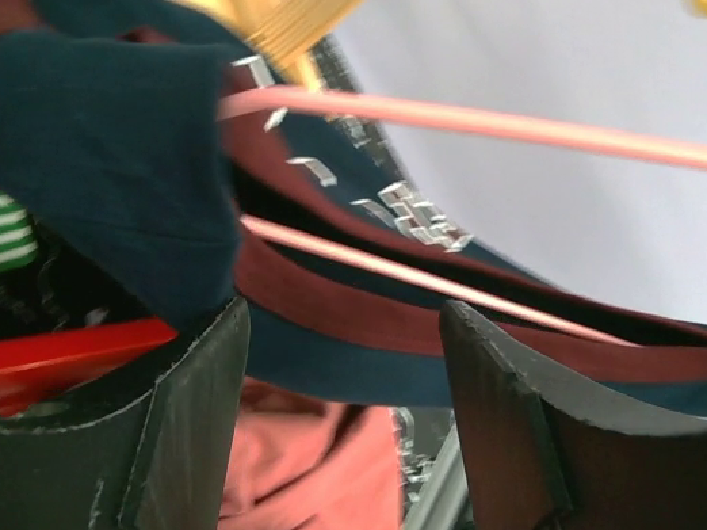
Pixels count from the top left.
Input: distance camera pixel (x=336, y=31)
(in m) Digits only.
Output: 0.685
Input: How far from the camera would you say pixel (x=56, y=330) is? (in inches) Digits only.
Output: 12.3
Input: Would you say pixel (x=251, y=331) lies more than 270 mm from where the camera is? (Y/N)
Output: N
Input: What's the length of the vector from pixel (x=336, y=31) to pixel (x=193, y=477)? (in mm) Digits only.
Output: 681
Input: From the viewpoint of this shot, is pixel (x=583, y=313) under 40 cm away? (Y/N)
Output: Y
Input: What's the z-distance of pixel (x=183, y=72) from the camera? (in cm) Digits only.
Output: 10.6
